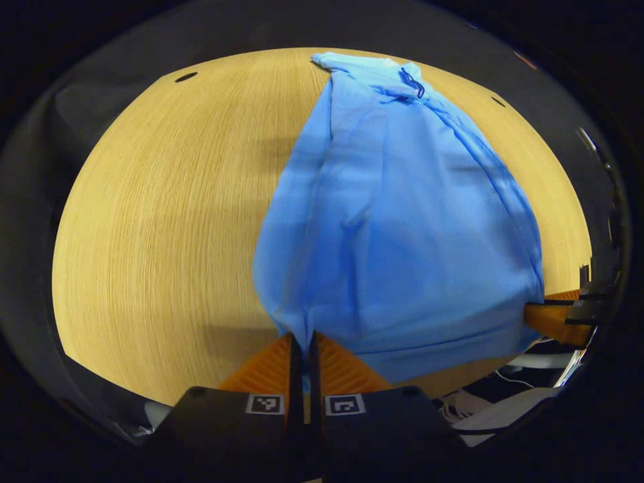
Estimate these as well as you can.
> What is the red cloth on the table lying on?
The cloth is blue; it's on a wooden surface.
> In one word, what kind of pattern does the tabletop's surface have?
Woodgrain
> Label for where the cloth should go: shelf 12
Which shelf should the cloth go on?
Shelf 12
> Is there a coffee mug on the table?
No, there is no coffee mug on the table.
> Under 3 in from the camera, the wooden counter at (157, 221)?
No.
